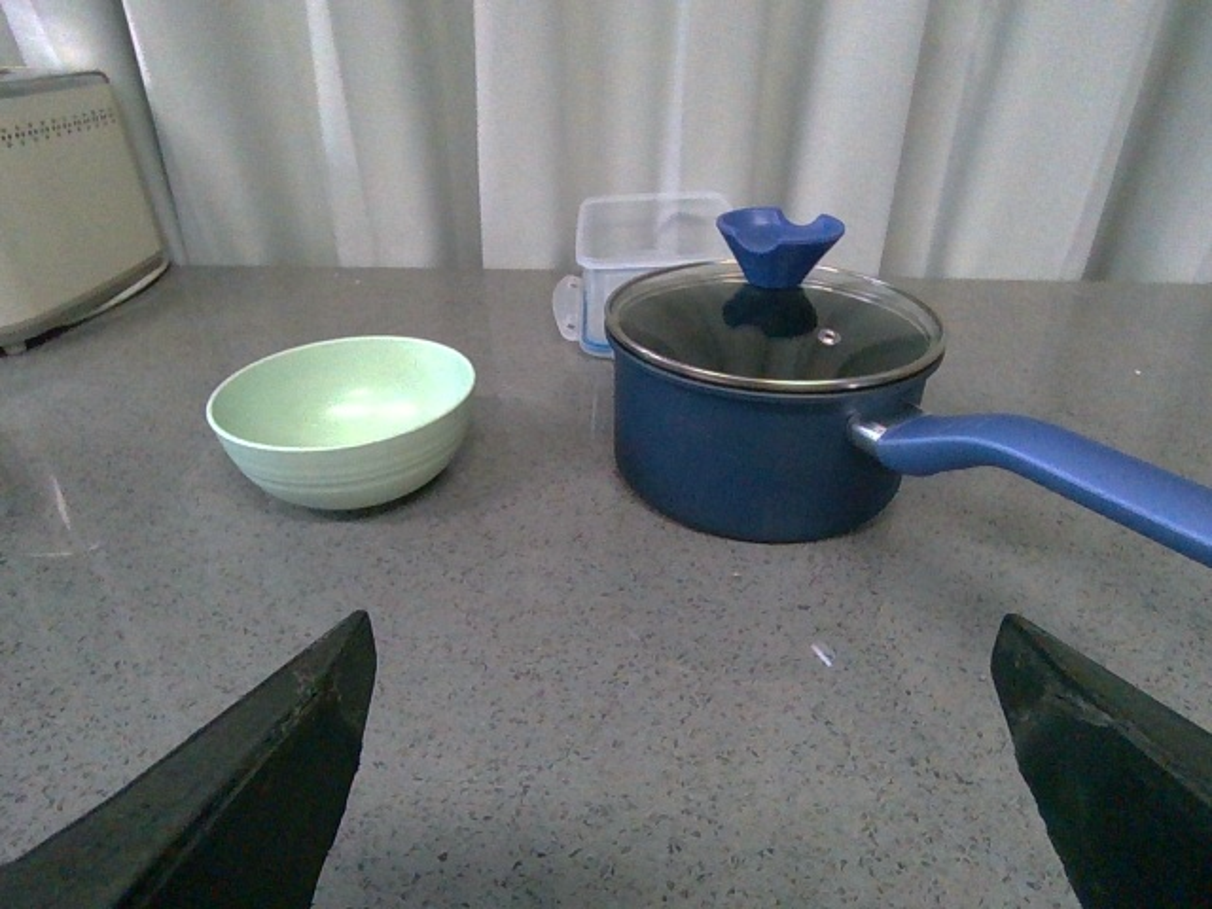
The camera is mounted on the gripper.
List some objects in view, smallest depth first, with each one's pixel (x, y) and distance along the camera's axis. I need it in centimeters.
- blue cooking pot: [771, 394]; 31.5 cm
- light green bowl: [349, 421]; 44.1 cm
- beige toaster: [80, 237]; 62.2 cm
- clear plastic container: [620, 239]; 73.0 cm

